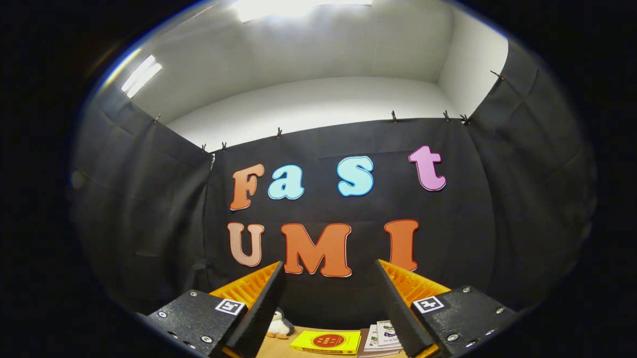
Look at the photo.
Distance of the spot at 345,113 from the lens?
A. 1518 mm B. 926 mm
A. 1518 mm

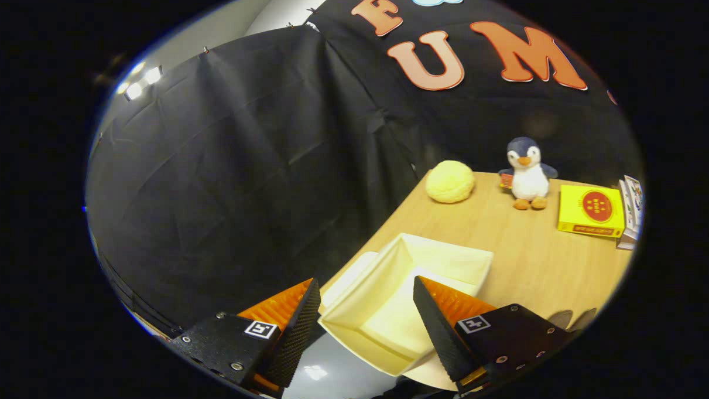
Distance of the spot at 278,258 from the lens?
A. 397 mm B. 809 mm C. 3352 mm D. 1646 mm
B. 809 mm

